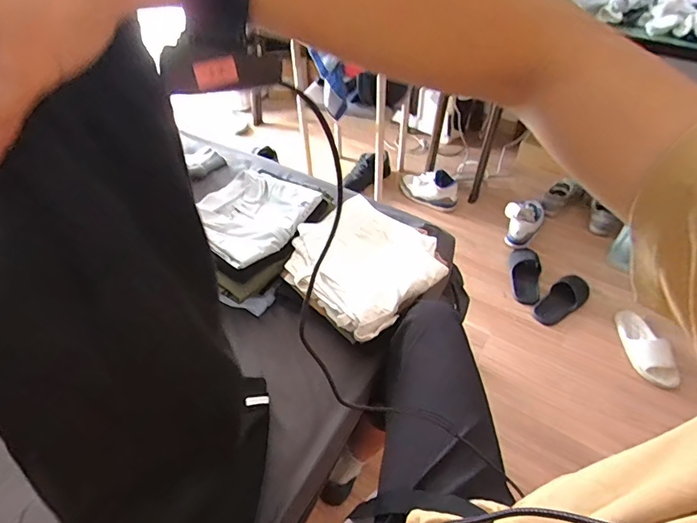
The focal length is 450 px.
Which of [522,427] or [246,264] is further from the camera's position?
[522,427]

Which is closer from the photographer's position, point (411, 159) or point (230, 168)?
point (230, 168)

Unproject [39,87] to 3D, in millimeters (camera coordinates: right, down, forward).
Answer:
(-163, -91, 235)

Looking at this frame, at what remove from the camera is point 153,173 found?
1.103 feet

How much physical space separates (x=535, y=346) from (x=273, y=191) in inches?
36.94

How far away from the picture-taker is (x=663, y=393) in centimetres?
126.5

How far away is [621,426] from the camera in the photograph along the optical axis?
1204 mm

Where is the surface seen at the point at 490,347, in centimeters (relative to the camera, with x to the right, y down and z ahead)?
(44.3, 26.8, 139.0)

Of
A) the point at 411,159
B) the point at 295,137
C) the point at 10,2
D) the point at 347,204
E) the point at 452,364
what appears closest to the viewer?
the point at 10,2

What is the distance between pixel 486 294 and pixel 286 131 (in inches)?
57.55

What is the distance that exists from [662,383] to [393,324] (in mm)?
937

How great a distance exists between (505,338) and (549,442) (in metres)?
0.331

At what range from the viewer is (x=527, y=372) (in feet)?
4.375

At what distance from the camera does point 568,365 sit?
4.392ft

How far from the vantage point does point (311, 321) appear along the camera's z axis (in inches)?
35.95

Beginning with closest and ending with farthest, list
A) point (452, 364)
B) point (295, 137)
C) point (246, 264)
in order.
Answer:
1. point (452, 364)
2. point (246, 264)
3. point (295, 137)

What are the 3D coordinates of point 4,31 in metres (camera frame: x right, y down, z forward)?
(-0.163, -0.109, 0.212)

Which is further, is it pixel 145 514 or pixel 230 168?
pixel 230 168

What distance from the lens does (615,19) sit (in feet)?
4.015

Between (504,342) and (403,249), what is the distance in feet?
2.047

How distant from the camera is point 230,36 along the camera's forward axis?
255mm

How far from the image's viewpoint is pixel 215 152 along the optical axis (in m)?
1.347

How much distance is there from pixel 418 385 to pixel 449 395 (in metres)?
0.053
